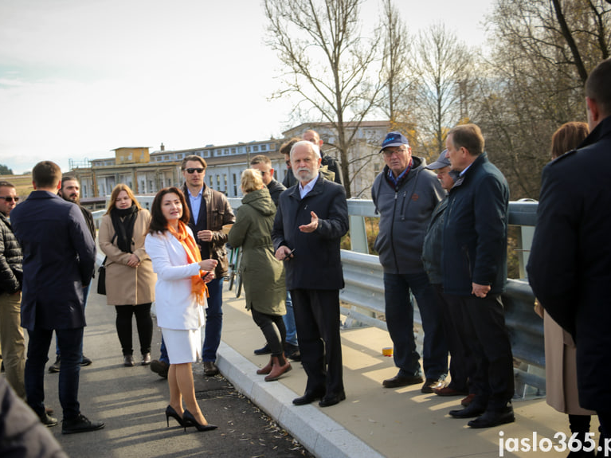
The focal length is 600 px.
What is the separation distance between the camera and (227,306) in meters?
9.74

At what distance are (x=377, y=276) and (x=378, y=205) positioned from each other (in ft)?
3.63

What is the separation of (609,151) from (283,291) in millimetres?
4105

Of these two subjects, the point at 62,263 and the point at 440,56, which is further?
the point at 440,56

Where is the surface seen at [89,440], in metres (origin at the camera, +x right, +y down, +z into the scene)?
(-1.83, 1.79, 5.00)

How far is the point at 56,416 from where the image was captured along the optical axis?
18.7 ft

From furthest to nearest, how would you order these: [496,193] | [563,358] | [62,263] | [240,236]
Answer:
[240,236]
[62,263]
[496,193]
[563,358]

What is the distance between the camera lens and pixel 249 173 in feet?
20.4

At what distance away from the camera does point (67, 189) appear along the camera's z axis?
7820 millimetres

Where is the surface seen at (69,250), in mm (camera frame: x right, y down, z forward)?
(-2116, 193, 5291)

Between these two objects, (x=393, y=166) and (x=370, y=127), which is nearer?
(x=393, y=166)

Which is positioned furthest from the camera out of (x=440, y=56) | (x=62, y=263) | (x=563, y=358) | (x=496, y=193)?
(x=440, y=56)

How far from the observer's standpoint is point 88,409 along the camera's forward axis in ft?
18.9

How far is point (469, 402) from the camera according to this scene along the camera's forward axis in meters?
4.71

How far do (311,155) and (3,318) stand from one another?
3447 millimetres

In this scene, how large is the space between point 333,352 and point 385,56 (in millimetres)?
32116

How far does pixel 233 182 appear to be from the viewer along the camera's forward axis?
7517cm

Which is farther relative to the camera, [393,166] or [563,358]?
[393,166]

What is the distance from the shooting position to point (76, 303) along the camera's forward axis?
5.28 meters

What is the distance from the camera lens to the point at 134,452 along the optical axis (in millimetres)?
4635

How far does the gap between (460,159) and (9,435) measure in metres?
3.84

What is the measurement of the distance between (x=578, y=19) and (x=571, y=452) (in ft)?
73.3

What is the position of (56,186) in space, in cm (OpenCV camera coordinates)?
(-226, -38, 534)
